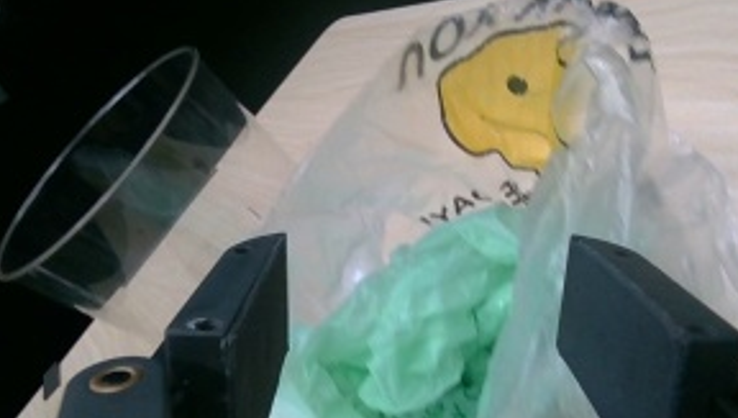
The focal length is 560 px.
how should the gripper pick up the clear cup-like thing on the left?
grip it gently by the sides so the thin wall doesn't get squashed or cracked.
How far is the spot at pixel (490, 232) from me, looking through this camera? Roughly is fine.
21 centimeters.
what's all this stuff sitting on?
a light wood-look surface
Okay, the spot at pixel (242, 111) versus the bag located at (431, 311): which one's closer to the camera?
The bag located at (431, 311).
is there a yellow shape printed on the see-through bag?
yes, there is
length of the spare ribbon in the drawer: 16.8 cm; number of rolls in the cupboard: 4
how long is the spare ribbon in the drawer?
the spare ribbon is 16.8 cm long.
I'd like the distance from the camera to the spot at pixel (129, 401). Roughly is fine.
6 centimeters.
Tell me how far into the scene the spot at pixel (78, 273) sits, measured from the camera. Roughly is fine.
26 centimeters.
